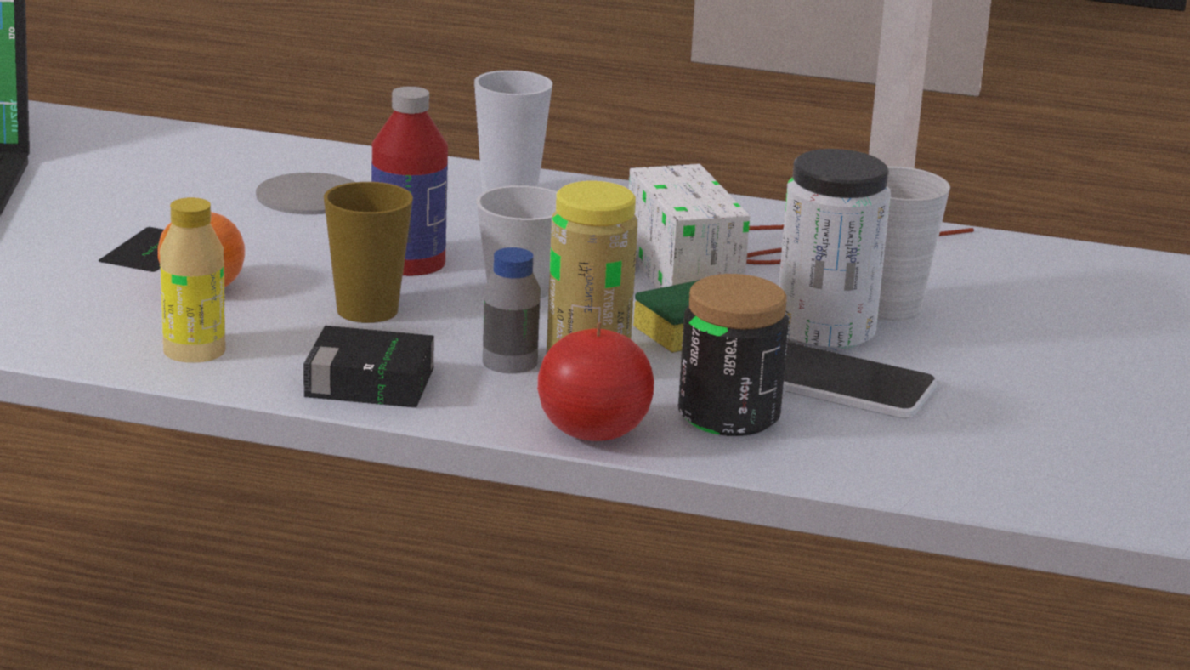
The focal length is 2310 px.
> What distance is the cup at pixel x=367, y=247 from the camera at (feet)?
5.9 ft
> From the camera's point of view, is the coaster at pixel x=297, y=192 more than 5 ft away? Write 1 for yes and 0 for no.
1
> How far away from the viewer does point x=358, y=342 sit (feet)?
5.7 ft
